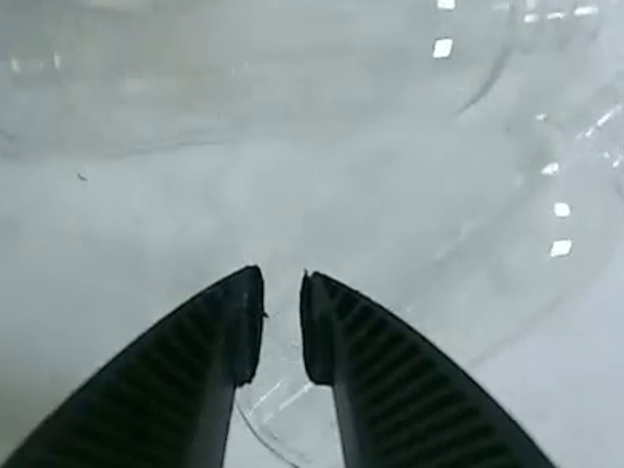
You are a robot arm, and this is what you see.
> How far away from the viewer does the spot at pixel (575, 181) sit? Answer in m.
0.187 m
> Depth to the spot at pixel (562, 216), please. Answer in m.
0.192 m
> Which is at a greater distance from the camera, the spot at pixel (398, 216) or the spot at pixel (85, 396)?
the spot at pixel (398, 216)
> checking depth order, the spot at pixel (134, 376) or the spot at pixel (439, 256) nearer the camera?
the spot at pixel (134, 376)
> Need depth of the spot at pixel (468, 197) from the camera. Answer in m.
0.192 m
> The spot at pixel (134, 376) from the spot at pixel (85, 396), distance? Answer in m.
0.008 m
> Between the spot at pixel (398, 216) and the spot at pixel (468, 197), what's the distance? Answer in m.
0.020 m
